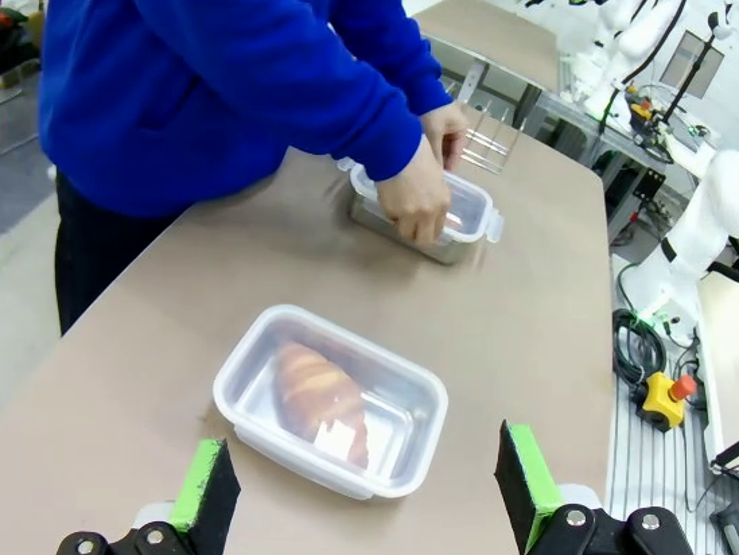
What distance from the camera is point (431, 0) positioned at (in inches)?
81.89

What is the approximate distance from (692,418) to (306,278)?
2.630 feet

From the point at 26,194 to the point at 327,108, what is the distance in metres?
1.802

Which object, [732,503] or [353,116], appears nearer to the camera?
[353,116]

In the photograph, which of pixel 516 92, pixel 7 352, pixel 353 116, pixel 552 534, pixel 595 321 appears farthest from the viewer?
pixel 516 92

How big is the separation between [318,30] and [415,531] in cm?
46.8

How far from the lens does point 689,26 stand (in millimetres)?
2203

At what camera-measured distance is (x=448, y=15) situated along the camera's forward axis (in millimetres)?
1975

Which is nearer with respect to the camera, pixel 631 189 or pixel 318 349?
pixel 318 349

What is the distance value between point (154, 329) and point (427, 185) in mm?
333

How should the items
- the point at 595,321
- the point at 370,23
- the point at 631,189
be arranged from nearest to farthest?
the point at 370,23 → the point at 595,321 → the point at 631,189

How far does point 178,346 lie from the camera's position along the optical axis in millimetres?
459

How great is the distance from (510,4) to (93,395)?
3.186 m

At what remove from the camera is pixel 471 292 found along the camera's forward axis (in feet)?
2.073

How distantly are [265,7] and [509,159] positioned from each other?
2.151 ft

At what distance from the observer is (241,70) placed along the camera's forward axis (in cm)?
40.3

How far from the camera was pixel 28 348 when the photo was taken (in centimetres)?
125.5

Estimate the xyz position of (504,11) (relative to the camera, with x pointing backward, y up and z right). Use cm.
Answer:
(-241.0, 150.1, 76.2)

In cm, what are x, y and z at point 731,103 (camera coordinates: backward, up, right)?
(-246.0, 118.2, 239.7)

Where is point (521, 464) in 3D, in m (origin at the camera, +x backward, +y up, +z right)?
(-0.123, -0.051, 0.042)

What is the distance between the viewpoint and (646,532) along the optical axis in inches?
3.51

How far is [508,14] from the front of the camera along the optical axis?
240.5 cm

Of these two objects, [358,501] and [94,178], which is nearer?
[358,501]
